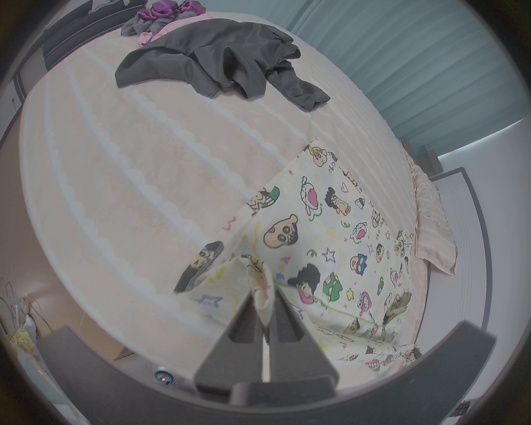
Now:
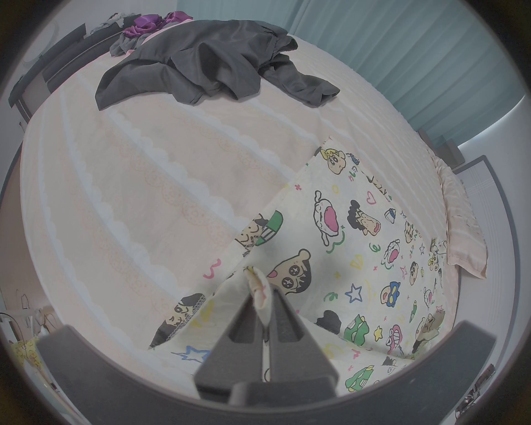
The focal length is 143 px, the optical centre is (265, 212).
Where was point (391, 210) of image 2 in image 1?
[360, 199]
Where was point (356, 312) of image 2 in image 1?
[331, 270]
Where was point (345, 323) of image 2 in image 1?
[323, 277]
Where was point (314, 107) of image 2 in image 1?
[307, 112]
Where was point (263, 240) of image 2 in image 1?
[266, 205]
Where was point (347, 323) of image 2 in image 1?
[324, 277]
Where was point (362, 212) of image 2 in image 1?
[336, 197]
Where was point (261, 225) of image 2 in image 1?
[265, 195]
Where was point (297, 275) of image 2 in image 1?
[288, 233]
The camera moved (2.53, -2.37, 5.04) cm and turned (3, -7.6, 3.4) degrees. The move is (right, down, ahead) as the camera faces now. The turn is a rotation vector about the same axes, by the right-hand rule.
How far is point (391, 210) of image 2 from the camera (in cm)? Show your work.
In image 1: (360, 199)
Lens distortion: too large to triangulate
Depth ≈ 19.2 cm
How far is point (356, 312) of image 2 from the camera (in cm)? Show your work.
In image 1: (331, 270)
Lens distortion: too large to triangulate
Depth ≈ 12.7 cm
